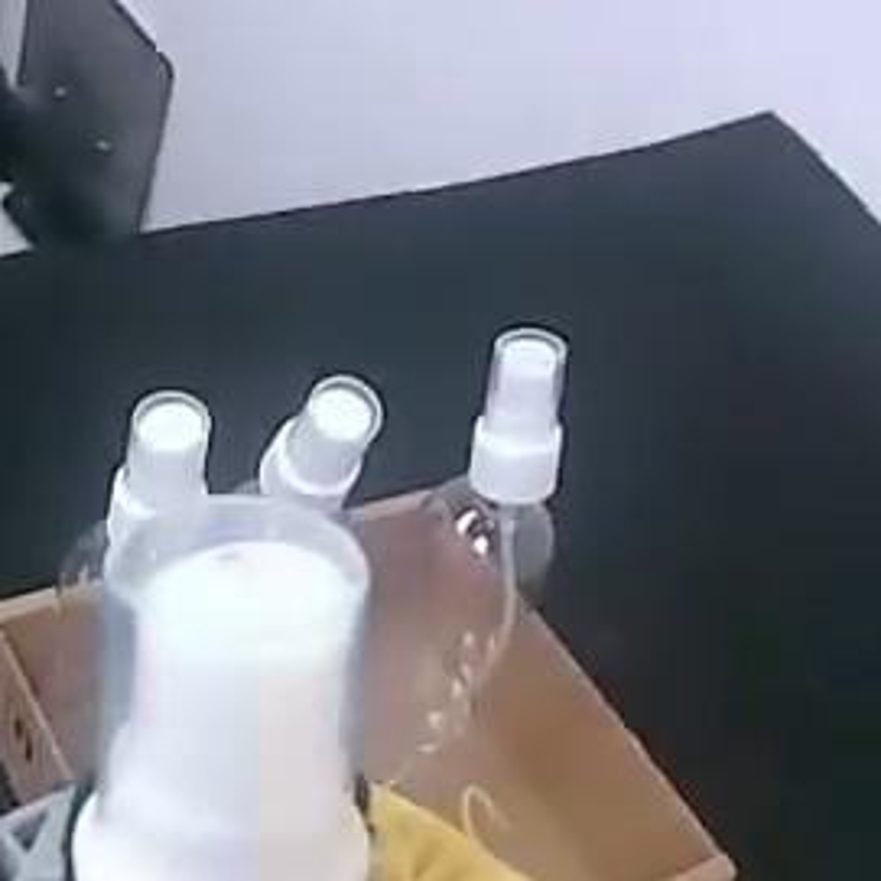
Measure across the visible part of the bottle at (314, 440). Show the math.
Physical size ~ 2.3 cm
Endpoints: (284, 425), (363, 464)
Apparent size = sqrt((363 - 284)**2 + (464 - 425)**2) = 88 px
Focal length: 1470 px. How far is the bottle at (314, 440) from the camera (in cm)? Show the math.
Distance from the camera = focal length * physical size / apparent size = 1470 * 2.3 / 88 = 38.4 cm
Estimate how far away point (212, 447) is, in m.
0.541
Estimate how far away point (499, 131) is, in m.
0.984
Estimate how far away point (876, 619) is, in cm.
55.5
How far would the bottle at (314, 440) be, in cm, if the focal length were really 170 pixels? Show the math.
Distance from the camera = focal length * physical size / apparent size = 170 * 2.3 / 88 = 4.4 cm
